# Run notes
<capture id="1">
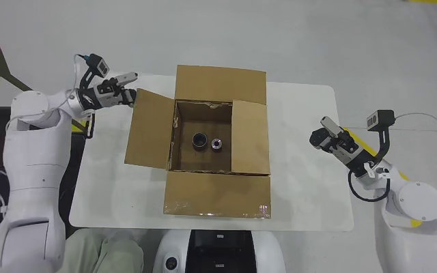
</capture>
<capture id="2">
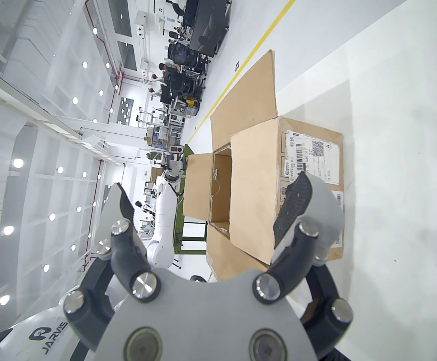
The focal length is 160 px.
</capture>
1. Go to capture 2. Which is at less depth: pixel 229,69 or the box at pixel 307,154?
the box at pixel 307,154
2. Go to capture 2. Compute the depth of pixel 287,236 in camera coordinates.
0.077 m
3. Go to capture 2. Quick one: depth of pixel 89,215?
6.453 m
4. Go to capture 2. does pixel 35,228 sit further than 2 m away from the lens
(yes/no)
yes
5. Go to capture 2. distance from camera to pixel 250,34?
2.113 m
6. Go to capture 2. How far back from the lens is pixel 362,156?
0.266 m
